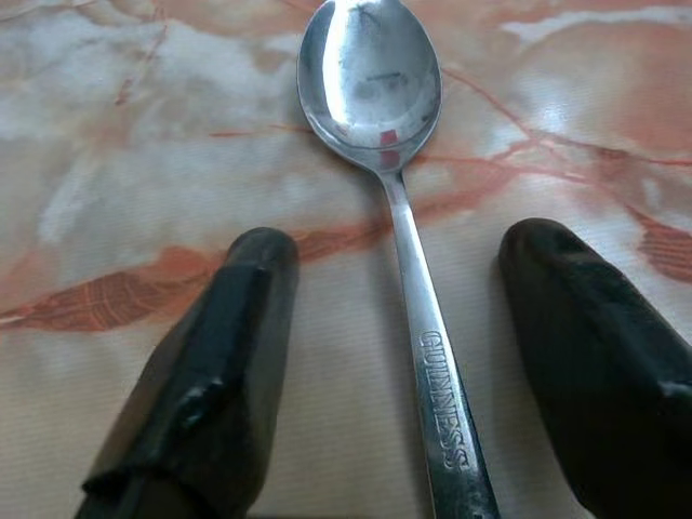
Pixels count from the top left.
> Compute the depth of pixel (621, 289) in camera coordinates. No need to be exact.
about 7 cm
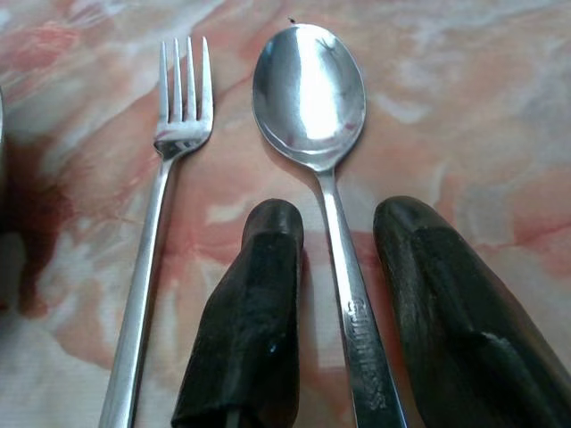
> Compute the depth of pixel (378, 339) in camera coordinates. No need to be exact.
about 9 cm
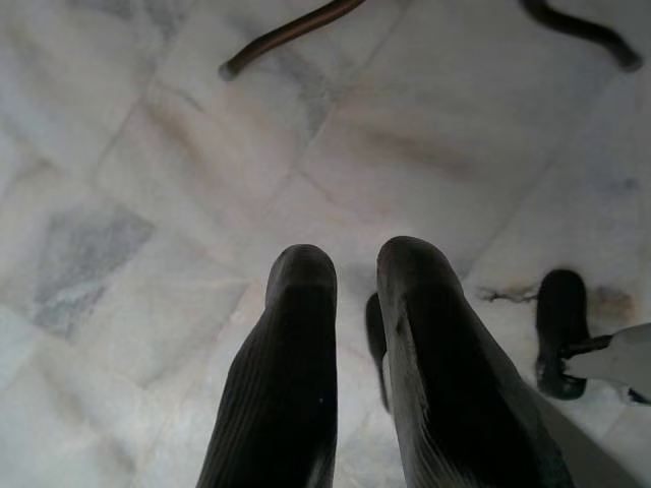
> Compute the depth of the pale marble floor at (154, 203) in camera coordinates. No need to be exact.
about 68 cm
